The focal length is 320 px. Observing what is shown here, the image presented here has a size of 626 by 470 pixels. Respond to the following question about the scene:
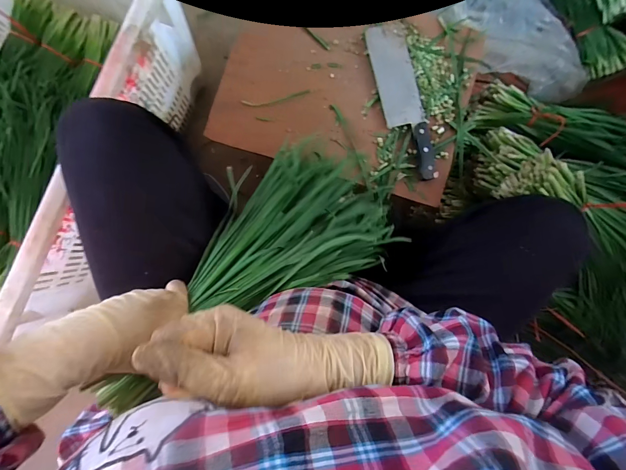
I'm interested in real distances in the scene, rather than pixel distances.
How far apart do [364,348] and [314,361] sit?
0.135ft

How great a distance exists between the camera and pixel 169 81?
592 millimetres

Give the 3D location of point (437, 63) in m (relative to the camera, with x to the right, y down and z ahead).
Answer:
(0.224, -0.308, 0.582)

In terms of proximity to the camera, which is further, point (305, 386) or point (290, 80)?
point (290, 80)

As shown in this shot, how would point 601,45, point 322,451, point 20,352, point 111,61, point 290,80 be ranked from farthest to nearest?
point 601,45, point 290,80, point 111,61, point 20,352, point 322,451

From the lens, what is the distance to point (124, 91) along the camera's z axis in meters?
0.481

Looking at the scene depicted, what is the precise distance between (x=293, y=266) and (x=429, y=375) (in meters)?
0.190

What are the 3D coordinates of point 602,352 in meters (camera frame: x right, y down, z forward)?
(0.563, 0.228, 0.632)

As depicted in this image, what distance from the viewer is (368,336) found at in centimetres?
25.0

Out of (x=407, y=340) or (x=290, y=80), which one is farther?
(x=290, y=80)

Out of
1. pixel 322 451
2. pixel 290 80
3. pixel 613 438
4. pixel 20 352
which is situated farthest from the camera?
pixel 290 80

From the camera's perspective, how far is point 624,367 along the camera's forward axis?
0.609 meters

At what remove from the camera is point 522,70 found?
77.0cm

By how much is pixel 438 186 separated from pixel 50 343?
552mm

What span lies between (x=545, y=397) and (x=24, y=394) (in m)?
0.352

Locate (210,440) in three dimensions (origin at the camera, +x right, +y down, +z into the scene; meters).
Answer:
(-0.049, 0.097, 0.154)

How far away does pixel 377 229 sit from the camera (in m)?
0.450

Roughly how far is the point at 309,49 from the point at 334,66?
5.1cm

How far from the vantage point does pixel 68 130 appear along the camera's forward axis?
0.337m

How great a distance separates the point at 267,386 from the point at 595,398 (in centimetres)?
23.2

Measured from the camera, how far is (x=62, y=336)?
228mm

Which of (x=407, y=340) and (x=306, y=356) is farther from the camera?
(x=407, y=340)

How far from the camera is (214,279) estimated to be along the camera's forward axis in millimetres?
360
